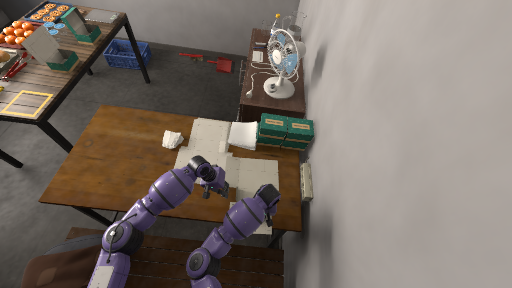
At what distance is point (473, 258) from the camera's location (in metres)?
0.335

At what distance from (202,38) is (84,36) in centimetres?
137.0

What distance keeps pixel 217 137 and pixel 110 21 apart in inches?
55.62

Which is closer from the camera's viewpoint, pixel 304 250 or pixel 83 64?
pixel 304 250

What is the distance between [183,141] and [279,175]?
56.6cm

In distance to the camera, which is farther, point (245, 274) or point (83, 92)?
point (83, 92)

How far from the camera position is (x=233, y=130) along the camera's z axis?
1292 millimetres

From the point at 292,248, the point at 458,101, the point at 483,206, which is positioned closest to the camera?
the point at 483,206

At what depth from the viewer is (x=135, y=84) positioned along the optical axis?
2459 millimetres

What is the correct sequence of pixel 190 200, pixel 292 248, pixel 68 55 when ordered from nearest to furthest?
pixel 190 200 < pixel 292 248 < pixel 68 55

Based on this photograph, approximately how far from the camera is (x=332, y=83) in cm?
103.0

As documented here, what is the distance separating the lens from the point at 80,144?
1162 millimetres

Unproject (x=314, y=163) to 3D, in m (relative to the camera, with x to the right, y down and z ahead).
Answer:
(0.301, 0.100, 1.139)

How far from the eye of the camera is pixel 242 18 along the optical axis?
2457 mm

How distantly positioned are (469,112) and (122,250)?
2.995 feet

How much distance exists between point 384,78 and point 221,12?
231.3 cm

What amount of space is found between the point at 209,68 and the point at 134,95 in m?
0.916

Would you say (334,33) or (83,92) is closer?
(334,33)

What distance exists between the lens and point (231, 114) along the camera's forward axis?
2373mm

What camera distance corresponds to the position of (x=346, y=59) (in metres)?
0.905

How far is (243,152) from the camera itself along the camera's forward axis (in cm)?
124.6

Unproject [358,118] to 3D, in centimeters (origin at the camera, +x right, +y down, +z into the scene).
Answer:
(34.4, -8.5, 74.3)

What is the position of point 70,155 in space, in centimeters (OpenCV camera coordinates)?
(-93.9, 5.8, 112.2)
